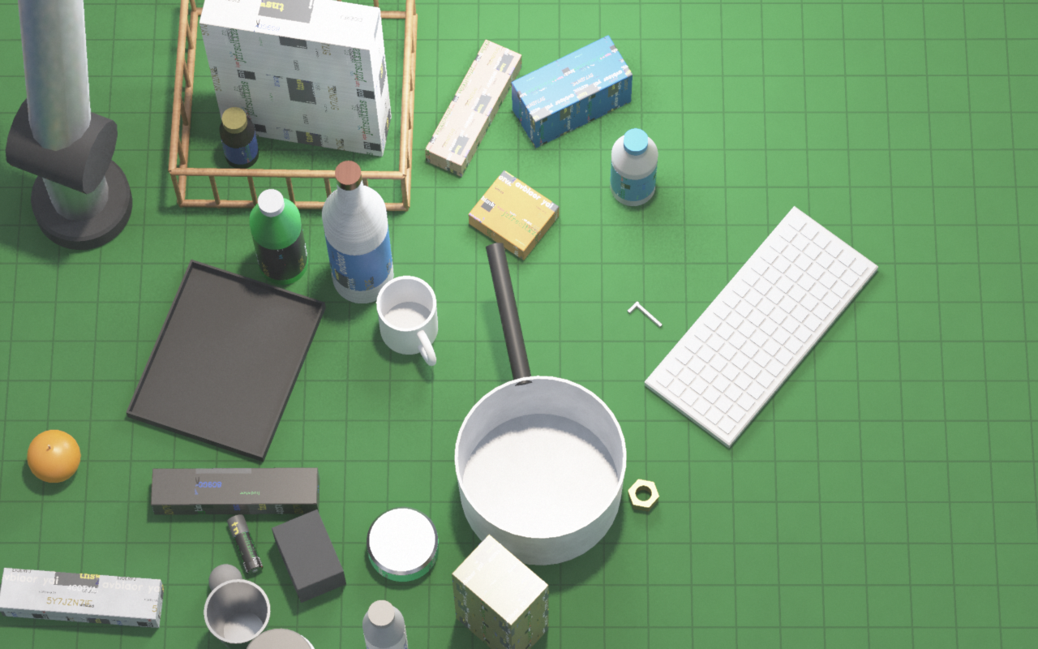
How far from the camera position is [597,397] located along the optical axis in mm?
3508

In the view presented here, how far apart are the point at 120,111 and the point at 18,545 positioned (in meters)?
0.583

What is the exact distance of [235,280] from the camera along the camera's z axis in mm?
3689

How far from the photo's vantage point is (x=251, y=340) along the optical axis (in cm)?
365.9

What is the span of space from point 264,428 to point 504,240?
1.236 feet

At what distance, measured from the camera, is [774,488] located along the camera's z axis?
358.5cm

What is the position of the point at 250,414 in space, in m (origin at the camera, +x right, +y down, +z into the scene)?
(-0.327, 0.109, 3.623)

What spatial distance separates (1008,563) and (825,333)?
35.9cm

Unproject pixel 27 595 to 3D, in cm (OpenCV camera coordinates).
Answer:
(-57.7, 31.8, 350.5)

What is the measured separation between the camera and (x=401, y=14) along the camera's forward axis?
381.7cm

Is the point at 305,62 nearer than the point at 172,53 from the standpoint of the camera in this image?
Yes

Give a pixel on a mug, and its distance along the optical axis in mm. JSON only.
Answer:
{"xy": [409, 317], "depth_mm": 3668}

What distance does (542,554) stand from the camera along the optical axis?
11.510ft

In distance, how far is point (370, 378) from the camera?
364.2 cm

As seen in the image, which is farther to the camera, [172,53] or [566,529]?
[172,53]

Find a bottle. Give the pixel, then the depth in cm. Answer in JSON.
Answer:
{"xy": [633, 168], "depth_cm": 363.5}

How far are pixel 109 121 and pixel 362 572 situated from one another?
0.614 meters

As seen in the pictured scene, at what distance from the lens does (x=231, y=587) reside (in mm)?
3468
